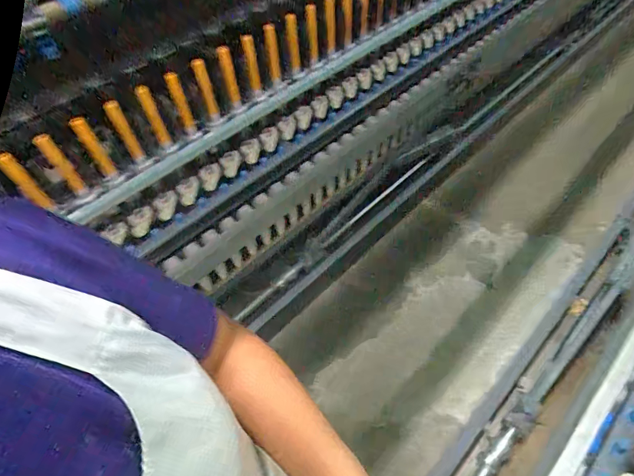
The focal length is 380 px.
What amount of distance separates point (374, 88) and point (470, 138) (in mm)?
578

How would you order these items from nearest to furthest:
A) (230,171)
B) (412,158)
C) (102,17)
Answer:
1. (102,17)
2. (230,171)
3. (412,158)

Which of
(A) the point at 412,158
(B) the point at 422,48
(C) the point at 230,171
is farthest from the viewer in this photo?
(A) the point at 412,158

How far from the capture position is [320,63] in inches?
43.10

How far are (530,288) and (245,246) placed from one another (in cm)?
114.0

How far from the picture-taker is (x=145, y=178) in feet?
2.909

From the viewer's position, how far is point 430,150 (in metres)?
1.592

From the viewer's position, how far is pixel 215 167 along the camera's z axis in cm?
102.1

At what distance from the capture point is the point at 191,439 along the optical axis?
238 millimetres

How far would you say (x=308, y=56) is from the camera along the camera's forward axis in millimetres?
1068

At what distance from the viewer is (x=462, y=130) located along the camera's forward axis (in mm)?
1568

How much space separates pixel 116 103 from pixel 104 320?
68.4 centimetres

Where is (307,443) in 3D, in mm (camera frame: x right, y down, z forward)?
(-8, 175, 324)

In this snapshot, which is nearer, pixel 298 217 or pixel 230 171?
pixel 230 171

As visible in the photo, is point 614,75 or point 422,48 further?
point 614,75

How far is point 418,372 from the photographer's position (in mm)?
1393

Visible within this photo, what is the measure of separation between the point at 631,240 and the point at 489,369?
2.266 feet

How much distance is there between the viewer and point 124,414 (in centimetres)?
20.7

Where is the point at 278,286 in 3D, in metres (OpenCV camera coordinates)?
(-0.150, 0.185, 1.468)

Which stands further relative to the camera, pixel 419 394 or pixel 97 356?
pixel 419 394

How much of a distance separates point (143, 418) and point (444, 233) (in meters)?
1.585

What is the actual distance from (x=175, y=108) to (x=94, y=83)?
16.1 cm

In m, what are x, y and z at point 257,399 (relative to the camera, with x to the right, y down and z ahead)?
(-0.055, 0.149, 0.352)
